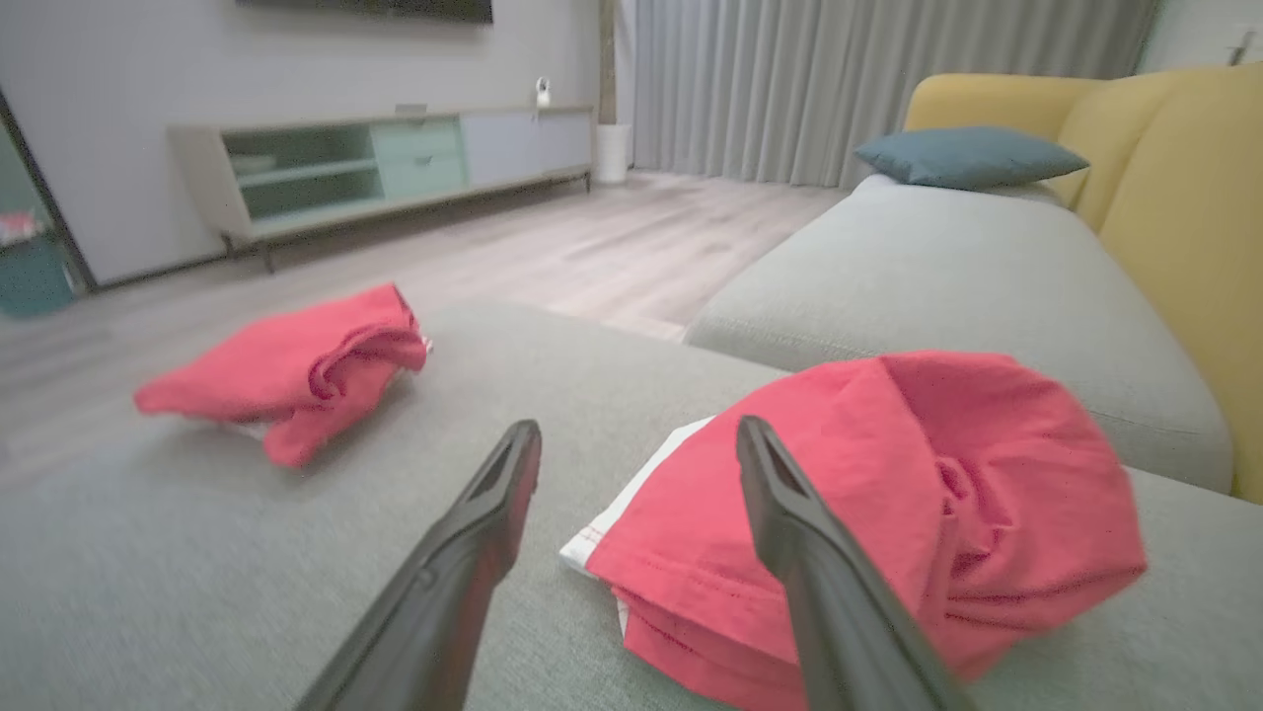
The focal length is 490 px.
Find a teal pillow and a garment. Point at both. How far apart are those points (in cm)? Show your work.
Teal pillow: pixel (975, 156), depth: about 130.2 cm
Garment: pixel (958, 460), depth: about 18.8 cm
Gap in the image plane: about 106.1 cm
Depth gap = 130.2 - 18.8 = 111.4 cm
Straight-line distance = sqrt(gap in the image plane^2 + depth gap^2) = sqrt(106.1^2 + 111.4^2) = 153.8 cm
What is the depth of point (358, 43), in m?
2.099
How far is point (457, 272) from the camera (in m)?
1.799
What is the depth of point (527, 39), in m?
2.827
